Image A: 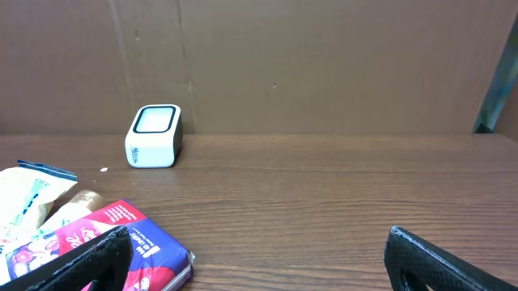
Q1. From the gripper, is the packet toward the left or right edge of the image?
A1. Left.

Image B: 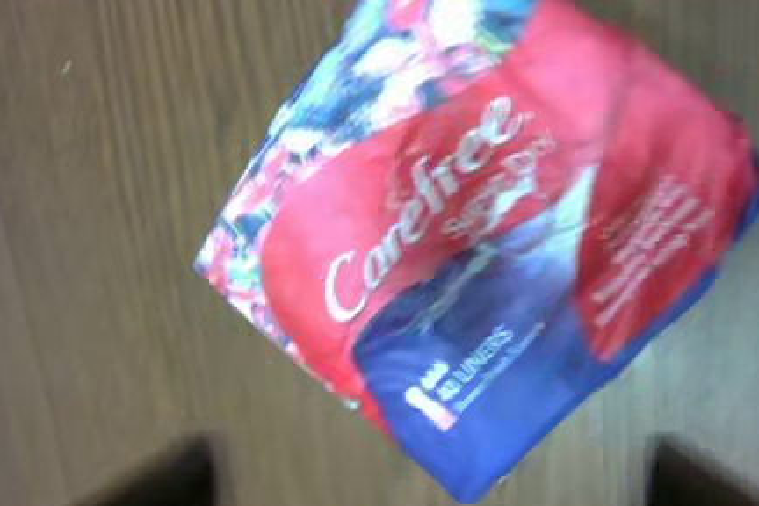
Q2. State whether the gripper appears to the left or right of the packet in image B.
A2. Left.

